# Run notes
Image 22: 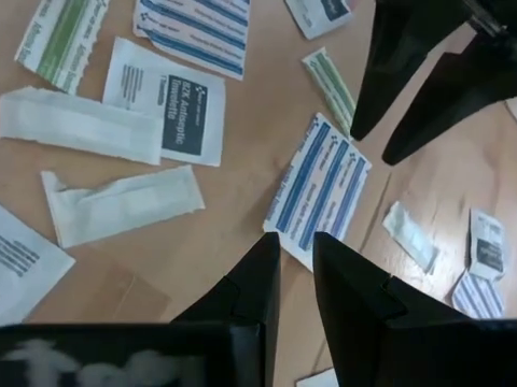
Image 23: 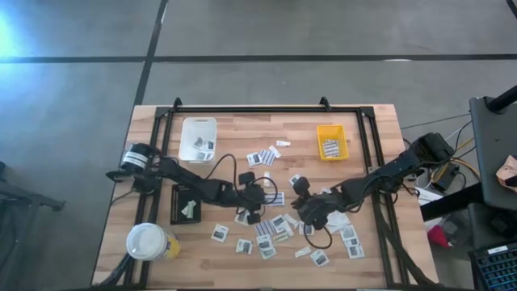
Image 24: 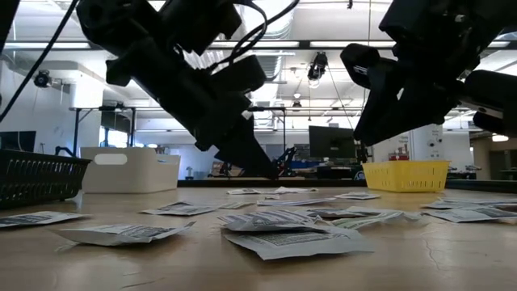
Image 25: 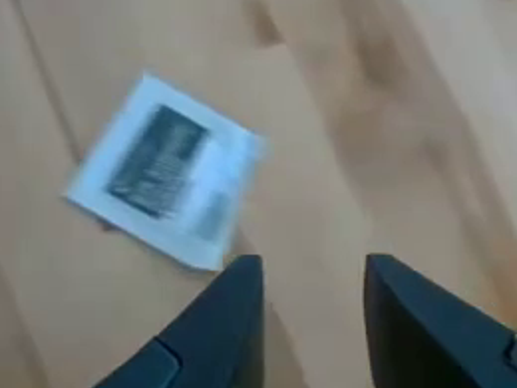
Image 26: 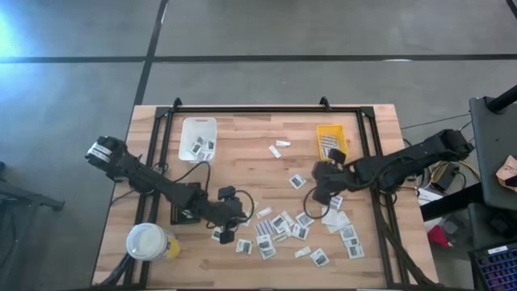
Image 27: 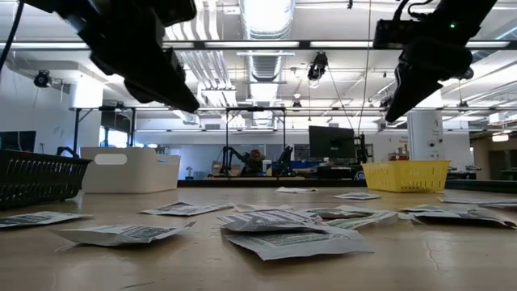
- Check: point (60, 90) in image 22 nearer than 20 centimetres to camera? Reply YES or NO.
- YES
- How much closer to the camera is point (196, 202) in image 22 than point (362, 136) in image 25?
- 7.6 centimetres
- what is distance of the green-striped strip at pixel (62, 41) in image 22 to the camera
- around 14.6 centimetres
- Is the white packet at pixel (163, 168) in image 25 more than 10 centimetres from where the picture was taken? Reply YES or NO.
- YES
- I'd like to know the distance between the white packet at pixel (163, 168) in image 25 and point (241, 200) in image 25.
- around 2.9 centimetres
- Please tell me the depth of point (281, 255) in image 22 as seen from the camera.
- around 18.7 centimetres
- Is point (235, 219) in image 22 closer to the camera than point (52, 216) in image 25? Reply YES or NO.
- YES
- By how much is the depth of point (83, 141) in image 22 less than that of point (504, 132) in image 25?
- 11.4 centimetres
